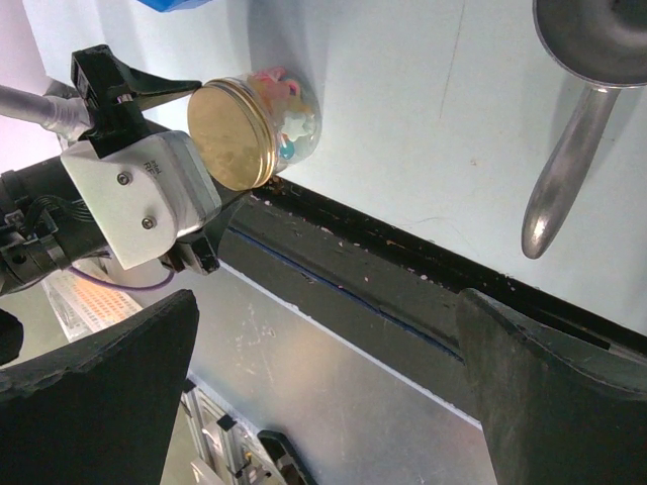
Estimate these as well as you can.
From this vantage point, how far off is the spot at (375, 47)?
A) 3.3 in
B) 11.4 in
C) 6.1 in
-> B)
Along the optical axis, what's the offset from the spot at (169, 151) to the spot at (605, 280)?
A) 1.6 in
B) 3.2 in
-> B)
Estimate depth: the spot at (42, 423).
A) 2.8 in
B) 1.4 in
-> A)
